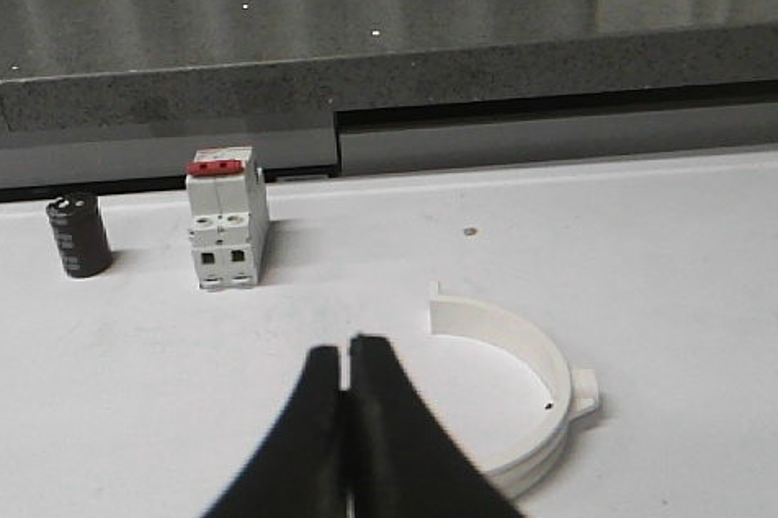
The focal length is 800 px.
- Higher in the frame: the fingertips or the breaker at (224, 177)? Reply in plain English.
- In the frame, the breaker at (224, 177) appears higher than the fingertips.
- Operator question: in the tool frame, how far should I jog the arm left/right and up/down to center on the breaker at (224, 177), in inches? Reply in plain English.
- To line the gripper up with the breaker at (224, 177) in its own frame, it should move 2.9 in to the left and 3.5 in down.
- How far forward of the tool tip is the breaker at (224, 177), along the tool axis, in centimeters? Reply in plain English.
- Counting only the direction the gripper points, the breaker at (224, 177) is ahead of the jaw tips by 33.6 cm.
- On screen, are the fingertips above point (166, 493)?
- Yes.
